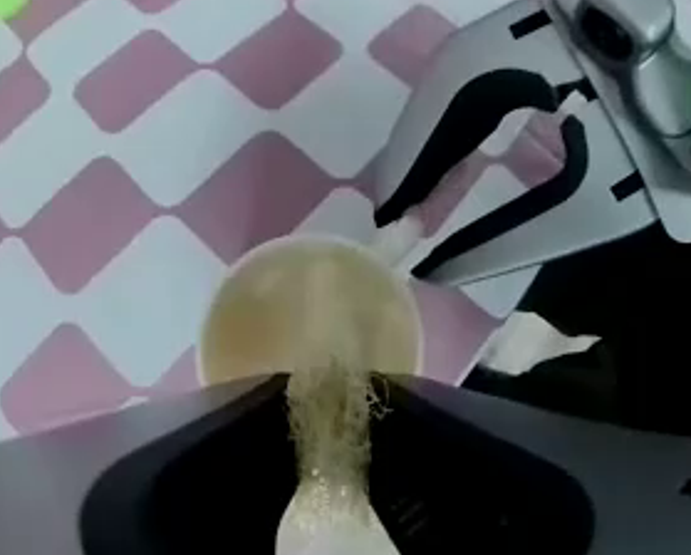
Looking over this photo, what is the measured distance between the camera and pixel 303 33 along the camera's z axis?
0.243 m

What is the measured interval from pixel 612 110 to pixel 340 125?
175 mm

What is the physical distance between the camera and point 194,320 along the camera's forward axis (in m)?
0.217

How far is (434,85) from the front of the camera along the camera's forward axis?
0.439 feet

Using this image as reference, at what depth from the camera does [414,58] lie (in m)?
0.254

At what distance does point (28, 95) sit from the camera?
0.680ft

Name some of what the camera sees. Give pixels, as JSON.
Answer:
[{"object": "cream cup", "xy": [313, 310]}]

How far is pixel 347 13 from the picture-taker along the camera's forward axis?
0.821ft

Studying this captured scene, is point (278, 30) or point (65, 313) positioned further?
point (278, 30)

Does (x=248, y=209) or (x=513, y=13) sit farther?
(x=248, y=209)

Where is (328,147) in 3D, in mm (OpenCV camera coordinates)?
(-11, -86, 238)

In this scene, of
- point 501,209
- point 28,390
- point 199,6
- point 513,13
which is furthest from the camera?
point 199,6

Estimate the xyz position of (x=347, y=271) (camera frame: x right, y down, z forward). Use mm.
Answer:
(1, -2, 152)

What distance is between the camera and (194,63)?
9.01 inches

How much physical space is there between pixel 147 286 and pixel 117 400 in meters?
0.072

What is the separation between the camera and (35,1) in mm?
211

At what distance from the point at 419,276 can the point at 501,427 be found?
100 mm

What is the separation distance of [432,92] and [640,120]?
0.253 feet
